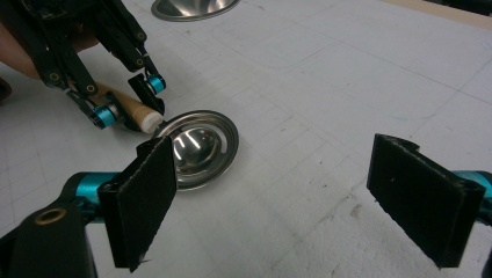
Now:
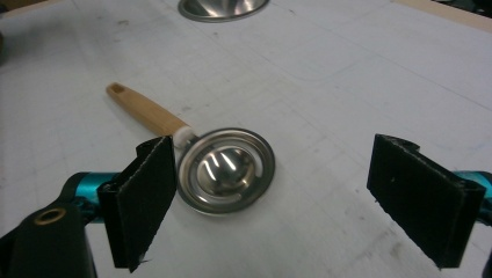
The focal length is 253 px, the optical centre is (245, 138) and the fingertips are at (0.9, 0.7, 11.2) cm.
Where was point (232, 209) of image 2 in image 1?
[198, 183]
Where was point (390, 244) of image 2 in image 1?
[350, 207]
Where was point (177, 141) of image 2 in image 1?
[146, 127]
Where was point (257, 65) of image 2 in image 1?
[227, 57]
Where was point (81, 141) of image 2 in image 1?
[56, 138]
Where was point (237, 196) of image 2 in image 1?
[203, 172]
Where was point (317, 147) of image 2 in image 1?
[284, 127]
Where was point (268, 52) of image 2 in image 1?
[238, 45]
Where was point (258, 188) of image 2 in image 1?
[223, 163]
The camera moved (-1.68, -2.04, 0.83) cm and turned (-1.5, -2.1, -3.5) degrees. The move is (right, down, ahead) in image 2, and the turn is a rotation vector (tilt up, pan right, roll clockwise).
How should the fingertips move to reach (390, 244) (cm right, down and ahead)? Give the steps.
Same point in image 1: (350, 207)
Lens distortion: small
Without the rotation = (350, 207) rotated by (1.5, 2.1, 3.5) degrees = (356, 208)
Disparity in y = 208 − 244 = -36 px
Pixels from centre = 208 − 138 = 70 px
Depth = (focal length × move down − pixels from centre × move ahead) / disparity = (253 × (-2.04) − 70 × 0.83) / (-36) = (-516.12 − 58.1) / (-36) = -574.22 / (-36) = 16.0 cm
Right of the camera ≈ 9.3 cm
Down from the camera ≈ 6.8 cm
Offset = (right, down, depth) − fingertips = (9.3, 6.8, 16.0) − (0.9, 0.7, 11.2) = (8.4, 6.1, 4.8) cm
Would closing now pinch that exact spot? no
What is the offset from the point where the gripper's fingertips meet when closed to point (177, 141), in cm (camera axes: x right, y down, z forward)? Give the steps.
Same point in image 1: (146, 127)
Lens distortion: small
Without the rotation = (146, 127) rotated by (1.5, 2.1, 3.5) degrees = (157, 115)
Disparity in y = 115 − 141 = -26 px
Pixels from centre = 115 − 138 = -23 px
Depth = (focal length × move down − pixels from centre × move ahead) / disparity = (253 × (-2.04) − (-23) × 0.83) / (-26) = (-516.12 − (-19.09)) / (-26) = -497.03 / (-26) = 19.1 cm
Right of the camera = (x − centre x) × depth / focal length = (177 − 245) × 19.1 / 253 = -5.1 cm
Down from the camera = (y − centre y) × depth / focal length = (141 − 138) × 19.1 / 253 = 0.2 cm
Offset = (right, down, depth) − fingertips = (-5.1, 0.2, 19.1) − (0.9, 0.7, 11.2) = (-6.0, -0.5, 7.9) cm
Would closing now pinch that exact spot? no
